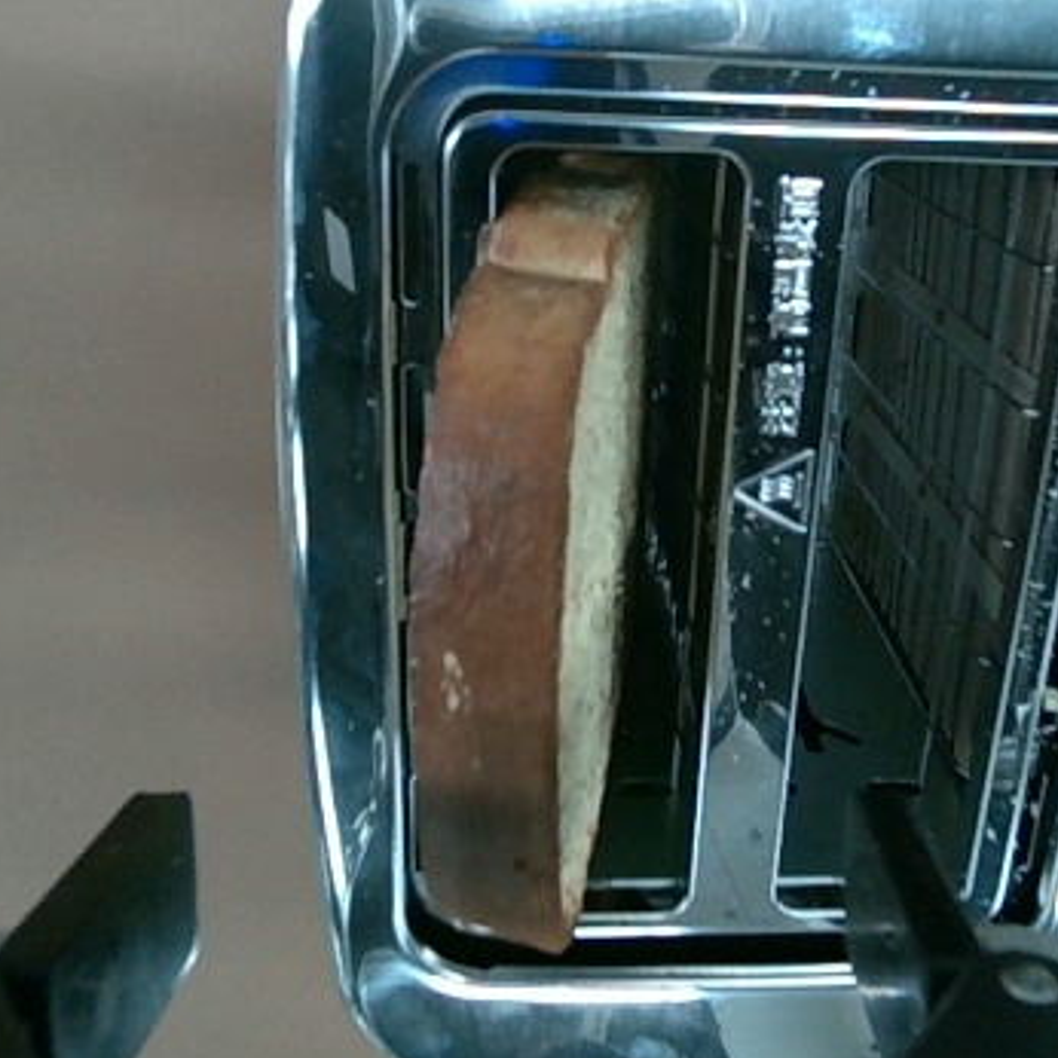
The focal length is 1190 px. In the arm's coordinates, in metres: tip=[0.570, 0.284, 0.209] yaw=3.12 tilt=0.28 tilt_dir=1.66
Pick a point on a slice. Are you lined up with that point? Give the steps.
Slice: at (536, 408)
Where the gripper would land: (522, 824)
Error right in the picture ≈ 0.005 m
Error up in the picture ≈ 0.064 m
Picture right, in the arm's axes = (cos(yaw), sin(yaw)) = (cos(3.12), sin(3.12)) = (-1.000, 0.022)
Picture up, in the arm's axes = (-sin(yaw), cos(yaw)) = (-0.022, -1.000)
Move = error right × picture right + error up × picture up = 0.005 × (-1.000, 0.022) + 0.064 × (-0.022, -1.000) = (-0.006, -0.064) m
New position = tip + move = (0.570, 0.284) + (-0.006, -0.064) = (0.564, 0.220) m
Distance to move = √((-0.006)² + (-0.064)²) = 0.064 m
Lined up (within 0.02 m)? 0.064 ≥ 0.02, so no
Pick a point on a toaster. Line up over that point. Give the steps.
Toaster: at (931, 13)
Where the gripper would land: (522, 824)
Error right in the picture ≈ 0.060 m
Error up in the picture ≈ 0.104 m
Picture right, in the arm's axes = (cos(yaw), sin(yaw)) = (cos(3.12), sin(3.12)) = (-1.000, 0.022)
Picture up, in the arm's axes = (-sin(yaw), cos(yaw)) = (-0.022, -1.000)
Move = error right × picture right + error up × picture up = 0.060 × (-1.000, 0.022) + 0.104 × (-0.022, -1.000) = (-0.062, -0.103) m
New position = tip + move = (0.570, 0.284) + (-0.062, -0.103) = (0.508, 0.181) m
Distance to move = √((-0.062)² + (-0.103)²) = 0.120 m
Lined up before the move (within 0.02 m)? 0.120 ≥ 0.02, so no
